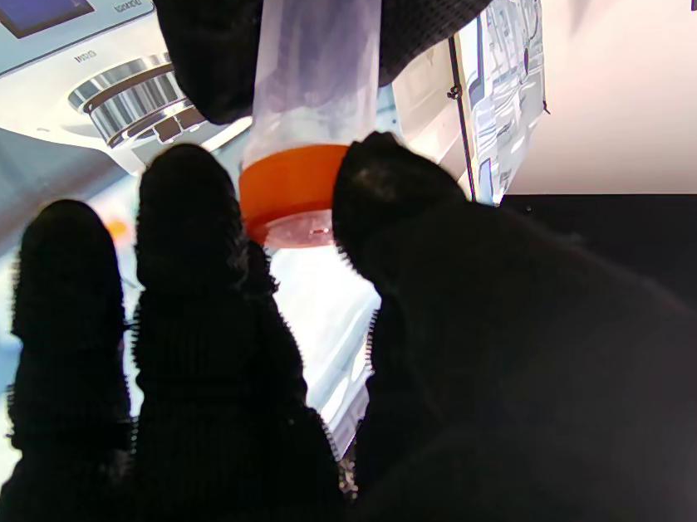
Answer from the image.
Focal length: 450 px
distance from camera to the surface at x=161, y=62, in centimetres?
69.1 cm.
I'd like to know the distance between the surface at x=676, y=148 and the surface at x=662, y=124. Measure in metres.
0.198 m.
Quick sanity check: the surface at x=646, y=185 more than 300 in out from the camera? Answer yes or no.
No.
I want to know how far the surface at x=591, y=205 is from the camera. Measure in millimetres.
3935 mm.
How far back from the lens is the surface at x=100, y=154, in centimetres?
59.6 cm.
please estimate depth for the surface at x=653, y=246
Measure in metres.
3.630 m.
